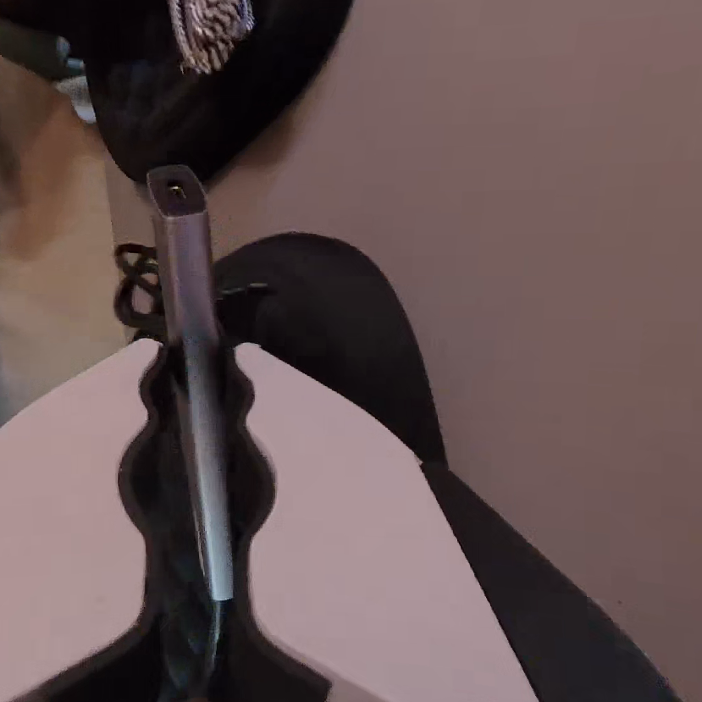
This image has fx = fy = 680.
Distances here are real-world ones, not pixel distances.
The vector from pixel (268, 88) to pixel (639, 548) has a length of 15 centimeters.
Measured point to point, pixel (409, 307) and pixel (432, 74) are 6 centimeters apart.
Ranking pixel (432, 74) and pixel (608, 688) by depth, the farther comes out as pixel (432, 74).
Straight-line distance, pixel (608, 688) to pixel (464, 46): 15 centimeters.
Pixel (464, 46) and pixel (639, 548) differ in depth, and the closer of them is pixel (639, 548).
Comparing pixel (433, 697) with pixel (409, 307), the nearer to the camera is pixel (433, 697).
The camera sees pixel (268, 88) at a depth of 20 centimeters.
